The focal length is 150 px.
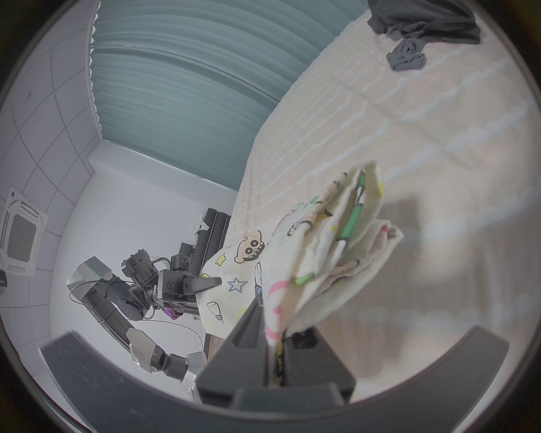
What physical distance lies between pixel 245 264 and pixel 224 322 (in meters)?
0.091

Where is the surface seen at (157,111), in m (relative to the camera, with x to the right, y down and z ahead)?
(-1.340, -1.249, 1.217)

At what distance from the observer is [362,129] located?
0.635 feet

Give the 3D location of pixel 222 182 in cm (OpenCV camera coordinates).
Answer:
(-80.7, -58.7, 238.2)

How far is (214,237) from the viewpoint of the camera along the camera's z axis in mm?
2108

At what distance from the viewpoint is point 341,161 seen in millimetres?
221

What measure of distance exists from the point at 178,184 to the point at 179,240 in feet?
2.892

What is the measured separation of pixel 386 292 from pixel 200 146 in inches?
85.31

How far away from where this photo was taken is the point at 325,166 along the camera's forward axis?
0.257 m

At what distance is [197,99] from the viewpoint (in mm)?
1149

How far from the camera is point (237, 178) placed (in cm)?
228.5

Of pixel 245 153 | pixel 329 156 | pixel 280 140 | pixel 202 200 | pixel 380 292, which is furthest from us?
pixel 202 200

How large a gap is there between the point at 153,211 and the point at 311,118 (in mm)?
2363

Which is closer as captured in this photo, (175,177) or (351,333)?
(351,333)

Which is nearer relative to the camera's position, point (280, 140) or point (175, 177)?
point (280, 140)

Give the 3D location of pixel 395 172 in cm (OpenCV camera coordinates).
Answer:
(14.6, -5.2, 13.3)

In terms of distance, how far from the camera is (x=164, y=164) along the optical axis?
1.996 meters

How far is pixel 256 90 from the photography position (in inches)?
42.59

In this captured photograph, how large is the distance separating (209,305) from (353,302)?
7.57 inches

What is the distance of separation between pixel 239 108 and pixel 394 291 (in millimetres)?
1702

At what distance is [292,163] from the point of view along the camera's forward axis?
1.265 feet

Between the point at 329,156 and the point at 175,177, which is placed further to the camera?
the point at 175,177

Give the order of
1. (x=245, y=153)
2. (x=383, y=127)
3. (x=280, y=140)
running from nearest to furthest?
(x=383, y=127), (x=280, y=140), (x=245, y=153)
